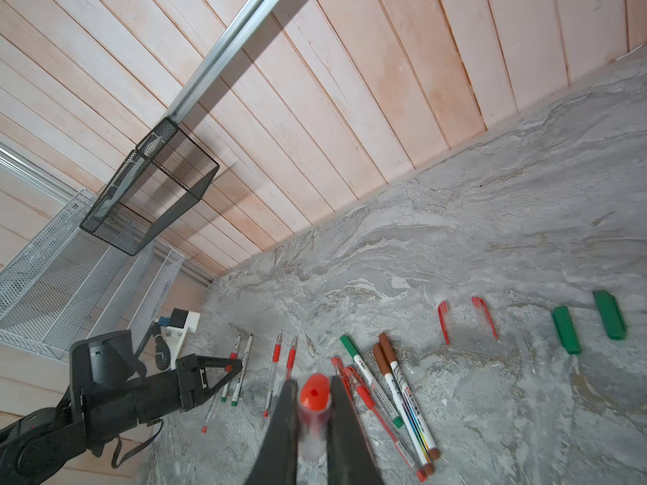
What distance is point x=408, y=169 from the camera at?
23.2 inches from the camera.
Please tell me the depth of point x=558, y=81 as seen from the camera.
17.7 inches.
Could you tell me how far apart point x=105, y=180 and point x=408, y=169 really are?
It comes to 30.2 inches.
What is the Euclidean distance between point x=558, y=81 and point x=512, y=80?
About 2.6 inches, straight-line.
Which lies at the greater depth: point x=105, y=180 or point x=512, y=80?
It would be point x=105, y=180.
